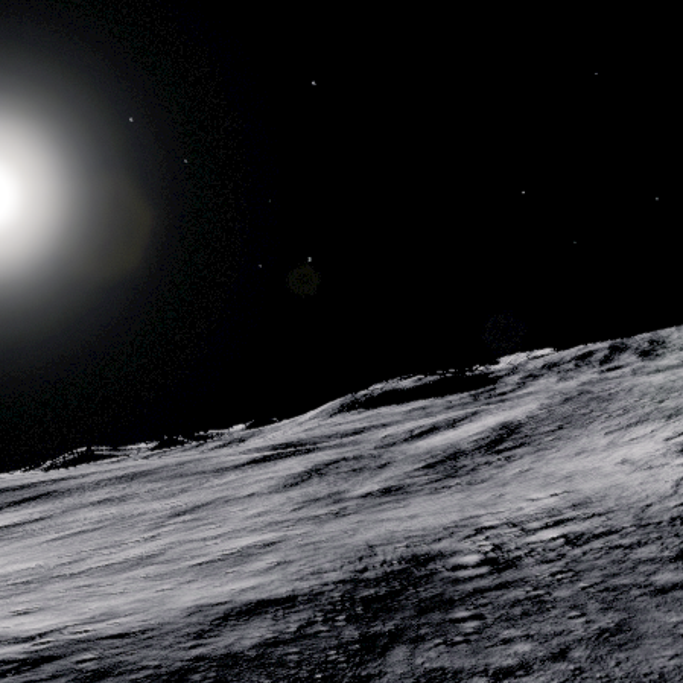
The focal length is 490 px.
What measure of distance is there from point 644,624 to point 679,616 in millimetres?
943

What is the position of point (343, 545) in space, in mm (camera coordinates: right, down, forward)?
(239, 8750, 21805)

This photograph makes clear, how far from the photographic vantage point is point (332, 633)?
13.7 m

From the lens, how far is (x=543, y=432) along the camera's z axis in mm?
43770

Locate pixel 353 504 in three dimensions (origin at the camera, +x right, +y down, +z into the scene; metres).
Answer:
(0.97, 9.87, 30.53)

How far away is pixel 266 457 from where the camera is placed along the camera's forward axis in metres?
72.2

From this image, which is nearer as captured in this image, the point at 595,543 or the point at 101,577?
the point at 595,543

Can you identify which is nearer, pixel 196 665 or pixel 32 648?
pixel 196 665

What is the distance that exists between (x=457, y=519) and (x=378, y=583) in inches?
300

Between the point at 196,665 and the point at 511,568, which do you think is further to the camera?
the point at 511,568

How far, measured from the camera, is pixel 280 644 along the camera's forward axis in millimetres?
13350

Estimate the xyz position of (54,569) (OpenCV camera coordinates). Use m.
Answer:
(-13.40, 10.76, 25.60)

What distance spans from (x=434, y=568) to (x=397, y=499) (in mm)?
12678

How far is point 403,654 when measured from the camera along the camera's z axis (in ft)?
39.4

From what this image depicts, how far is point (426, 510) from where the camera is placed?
25.9m

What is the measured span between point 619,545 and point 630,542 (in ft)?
1.50

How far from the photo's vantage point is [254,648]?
13.2 meters

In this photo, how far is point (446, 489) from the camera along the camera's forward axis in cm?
3098

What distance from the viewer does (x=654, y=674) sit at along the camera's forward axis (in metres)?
9.69

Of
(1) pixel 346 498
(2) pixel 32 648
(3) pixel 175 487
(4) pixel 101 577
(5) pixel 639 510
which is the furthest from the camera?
(3) pixel 175 487

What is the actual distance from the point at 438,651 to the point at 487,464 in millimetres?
26934

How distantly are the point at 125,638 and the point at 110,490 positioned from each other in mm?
55437

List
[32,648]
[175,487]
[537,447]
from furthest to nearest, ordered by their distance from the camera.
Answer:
[175,487] > [537,447] > [32,648]
